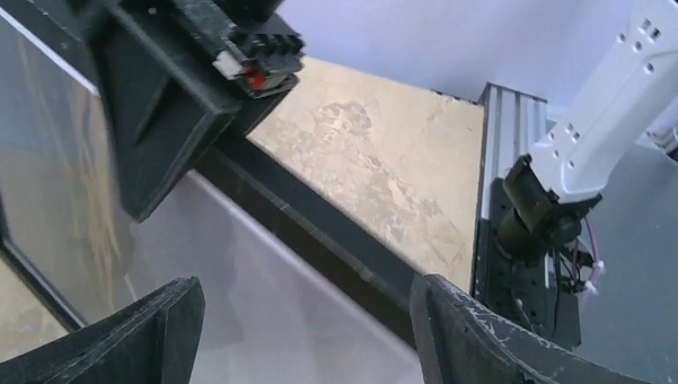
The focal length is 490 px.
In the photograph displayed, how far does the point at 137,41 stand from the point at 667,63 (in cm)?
35.6

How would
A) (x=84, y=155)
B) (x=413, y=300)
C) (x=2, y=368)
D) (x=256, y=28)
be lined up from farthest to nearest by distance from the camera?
(x=84, y=155), (x=256, y=28), (x=413, y=300), (x=2, y=368)

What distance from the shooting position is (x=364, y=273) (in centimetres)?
18.0

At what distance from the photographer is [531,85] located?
76.3cm

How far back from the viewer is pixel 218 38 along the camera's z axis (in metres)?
0.173

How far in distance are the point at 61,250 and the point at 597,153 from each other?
454 mm

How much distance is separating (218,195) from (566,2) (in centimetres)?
61.7

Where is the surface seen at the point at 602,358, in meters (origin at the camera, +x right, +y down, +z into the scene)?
(0.292, 0.184, 0.530)

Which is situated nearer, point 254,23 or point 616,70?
point 254,23

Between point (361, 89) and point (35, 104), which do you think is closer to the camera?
point (35, 104)

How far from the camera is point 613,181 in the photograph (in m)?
0.698

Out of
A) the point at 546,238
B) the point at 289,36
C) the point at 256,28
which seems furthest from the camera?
the point at 546,238

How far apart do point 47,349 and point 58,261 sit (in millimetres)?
361

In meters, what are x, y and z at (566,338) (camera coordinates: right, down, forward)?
(0.253, 0.163, 0.534)

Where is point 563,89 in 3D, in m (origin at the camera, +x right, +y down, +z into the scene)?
(0.349, -0.158, 0.758)

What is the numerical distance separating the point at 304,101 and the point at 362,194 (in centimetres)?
17.8

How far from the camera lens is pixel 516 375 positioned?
0.076 metres

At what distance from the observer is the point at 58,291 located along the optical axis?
0.447m

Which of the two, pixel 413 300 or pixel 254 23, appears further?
pixel 254 23

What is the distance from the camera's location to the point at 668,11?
334 millimetres

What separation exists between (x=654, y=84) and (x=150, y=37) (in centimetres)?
35.9

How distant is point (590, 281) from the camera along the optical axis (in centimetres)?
58.4

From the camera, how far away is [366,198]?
0.620 m
